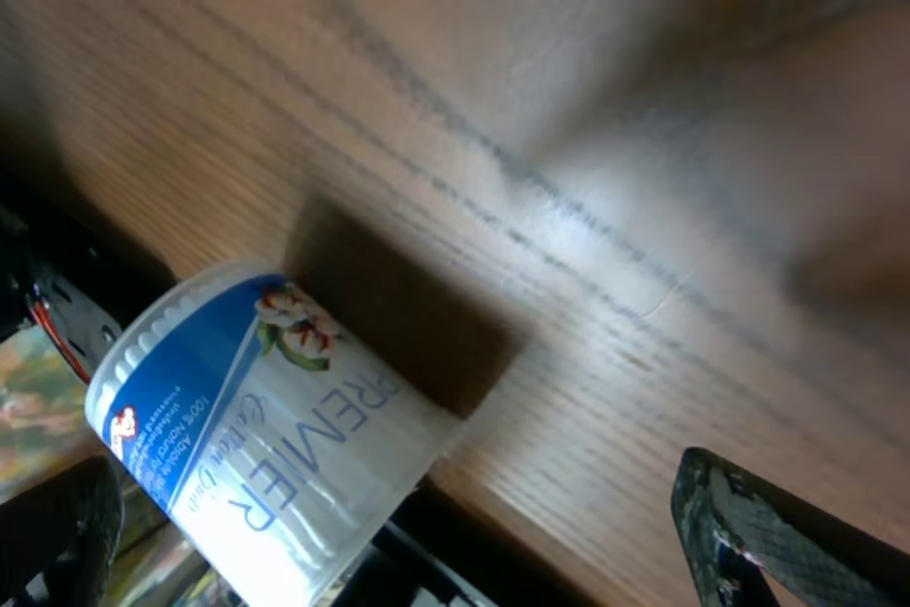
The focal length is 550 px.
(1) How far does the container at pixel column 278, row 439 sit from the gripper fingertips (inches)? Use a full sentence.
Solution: The straight-line distance between the gripper tips and the container is 1.8 inches.
